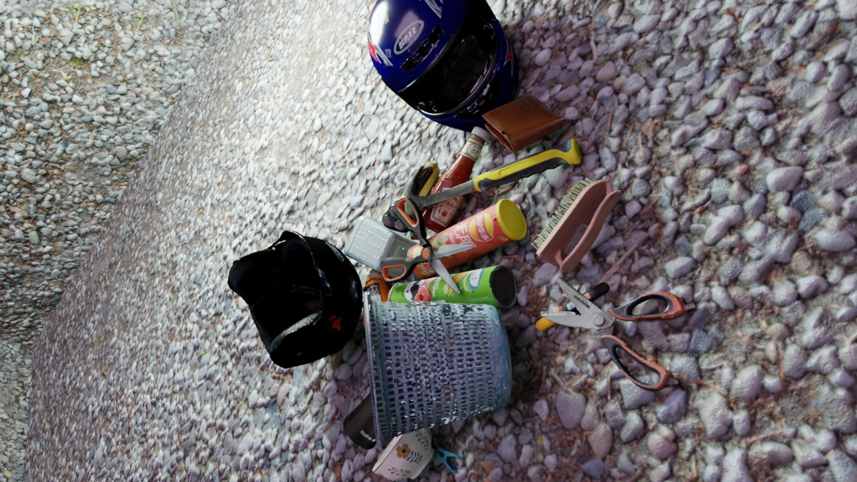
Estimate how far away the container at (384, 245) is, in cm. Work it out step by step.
Edges: (352, 230), (407, 258)
Physical size parallel to the image plane: about 12.0 cm
Apparent size = sqrt((407 - 352)^2 + (258 - 230)^2) = 62 px
Focal length: about 610 px
Depth = focal length * physical size / apparent size = 610 * 12.0 / 62 = 118.1 cm
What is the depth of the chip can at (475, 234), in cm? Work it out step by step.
Edges: (413, 270), (526, 223)
Physical size parallel to the image plane: about 20.9 cm
Apparent size = sqrt((526 - 413)^2 + (270 - 223)^2) = 122 px
Depth = focal length * physical size / apparent size = 610 * 20.9 / 122 = 104.5 cm
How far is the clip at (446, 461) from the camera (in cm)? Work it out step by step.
Edges: (434, 447), (462, 459)
Physical size parallel to the image plane: about 4.6 cm
Apparent size = sqrt((462 - 434)^2 + (459 - 447)^2) = 30 px
Depth = focal length * physical size / apparent size = 610 * 4.6 / 30 = 93.5 cm
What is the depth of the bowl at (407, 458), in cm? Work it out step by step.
Edges: (427, 429), (389, 479)
Physical size parallel to the image plane: about 10.1 cm
Apparent size = sqrt((427 - 389)^2 + (479 - 429)^2) = 63 px
Depth = focal length * physical size / apparent size = 610 * 10.1 / 63 = 97.8 cm
